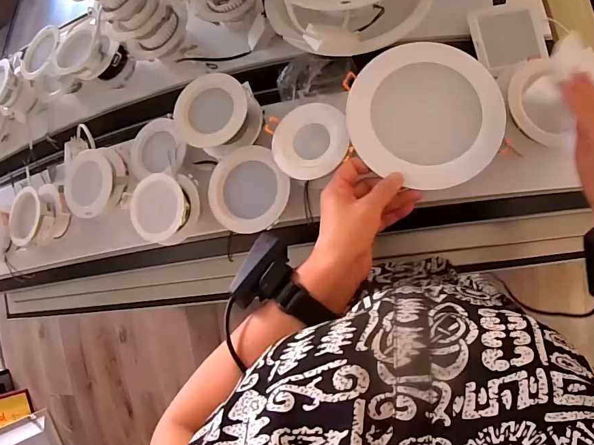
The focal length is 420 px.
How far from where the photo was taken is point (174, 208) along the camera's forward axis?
493 millimetres

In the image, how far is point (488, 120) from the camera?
0.400 metres

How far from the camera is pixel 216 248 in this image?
0.595 meters

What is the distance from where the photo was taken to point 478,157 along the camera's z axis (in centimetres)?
40.3

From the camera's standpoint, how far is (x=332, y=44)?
457 millimetres

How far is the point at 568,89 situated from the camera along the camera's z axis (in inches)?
13.26

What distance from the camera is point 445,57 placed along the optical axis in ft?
1.353

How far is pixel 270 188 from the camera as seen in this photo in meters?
0.499

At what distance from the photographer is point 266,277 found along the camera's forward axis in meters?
0.367
